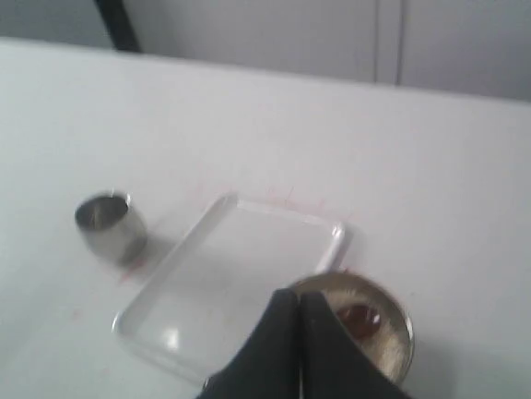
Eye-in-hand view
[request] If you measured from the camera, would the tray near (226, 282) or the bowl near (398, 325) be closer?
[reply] Closer: the bowl
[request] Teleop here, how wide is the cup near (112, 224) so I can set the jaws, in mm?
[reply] Maybe 75 mm.
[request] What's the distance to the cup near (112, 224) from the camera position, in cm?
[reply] I'd say 55.4 cm.
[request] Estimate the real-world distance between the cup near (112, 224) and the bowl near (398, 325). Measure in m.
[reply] Best guess: 0.353 m.
